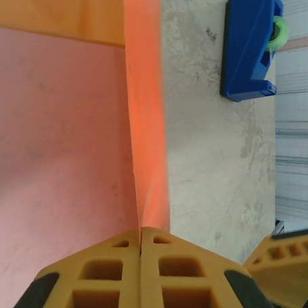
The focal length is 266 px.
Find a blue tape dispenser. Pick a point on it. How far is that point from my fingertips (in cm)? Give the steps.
Where the fingertips would meet: pixel (140, 239), depth: about 9.4 cm
Blue tape dispenser: pixel (251, 44), depth: about 38.0 cm
Forward = object depth - fingertip depth = 38.0 - 9.4 = 28.6 cm
Right of the fingertips: about 16.3 cm
Down from the fingertips: about -17.7 cm
Straight-line distance = sqrt(forward^2 + right^2 + down^2) = sqrt(28.6^2 + 16.3^2 + (-17.7)^2) = 37.4 cm
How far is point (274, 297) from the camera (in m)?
0.18
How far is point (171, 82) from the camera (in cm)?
31.2
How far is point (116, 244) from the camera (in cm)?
7.9
